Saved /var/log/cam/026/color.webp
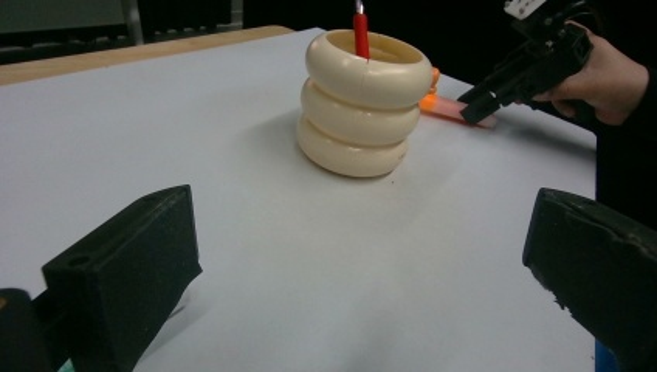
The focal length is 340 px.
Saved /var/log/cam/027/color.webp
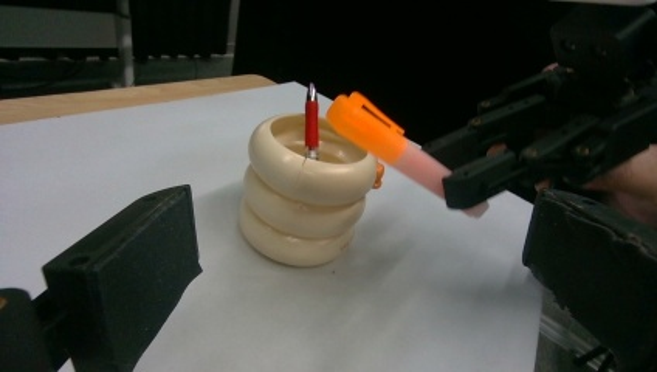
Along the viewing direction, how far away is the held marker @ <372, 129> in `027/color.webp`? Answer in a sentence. The range from the camera to the held marker @ <372, 129> in `027/color.webp` is 6.3 inches.
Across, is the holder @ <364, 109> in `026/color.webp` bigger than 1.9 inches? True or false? True
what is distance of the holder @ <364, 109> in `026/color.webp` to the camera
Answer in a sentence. The holder @ <364, 109> in `026/color.webp` appears at a camera distance of 9.9 inches.
